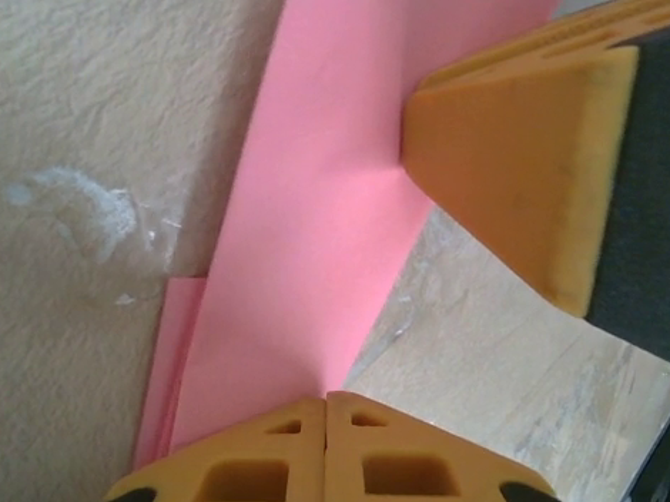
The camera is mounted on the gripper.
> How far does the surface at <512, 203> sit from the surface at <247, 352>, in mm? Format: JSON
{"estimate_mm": 45}
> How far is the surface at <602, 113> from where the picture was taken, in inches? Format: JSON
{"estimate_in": 2.6}
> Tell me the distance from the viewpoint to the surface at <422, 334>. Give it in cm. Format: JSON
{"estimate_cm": 12.1}
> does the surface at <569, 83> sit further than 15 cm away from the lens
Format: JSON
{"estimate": false}
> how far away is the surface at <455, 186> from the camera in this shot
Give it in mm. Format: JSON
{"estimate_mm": 87}
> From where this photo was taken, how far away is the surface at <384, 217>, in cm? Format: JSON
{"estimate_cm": 10.0}
